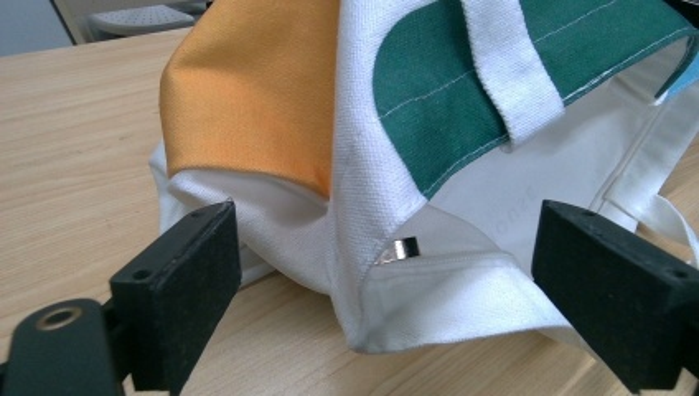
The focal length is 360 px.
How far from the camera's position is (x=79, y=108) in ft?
1.081

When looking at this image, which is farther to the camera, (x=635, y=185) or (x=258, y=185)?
(x=635, y=185)

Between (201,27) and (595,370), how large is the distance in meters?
0.262

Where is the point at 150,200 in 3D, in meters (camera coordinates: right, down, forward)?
(-0.145, 0.002, 0.258)

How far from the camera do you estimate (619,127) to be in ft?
0.851

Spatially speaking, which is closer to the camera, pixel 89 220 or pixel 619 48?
pixel 619 48

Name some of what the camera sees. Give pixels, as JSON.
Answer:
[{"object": "small metal snap", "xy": [403, 248]}]

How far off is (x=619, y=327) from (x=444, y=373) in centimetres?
13.5

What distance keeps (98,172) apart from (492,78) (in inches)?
11.46

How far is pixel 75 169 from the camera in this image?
0.275 m

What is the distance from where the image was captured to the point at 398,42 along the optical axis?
103 millimetres

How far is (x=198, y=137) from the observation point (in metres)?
0.139

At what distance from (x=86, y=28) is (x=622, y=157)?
158.2 cm

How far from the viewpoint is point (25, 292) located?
8.11 inches

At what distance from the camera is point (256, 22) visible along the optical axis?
0.152 meters

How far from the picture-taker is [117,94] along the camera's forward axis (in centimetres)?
34.7

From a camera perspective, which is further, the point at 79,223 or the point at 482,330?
the point at 79,223

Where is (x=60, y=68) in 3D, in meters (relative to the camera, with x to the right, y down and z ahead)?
(-0.307, -0.137, 0.376)
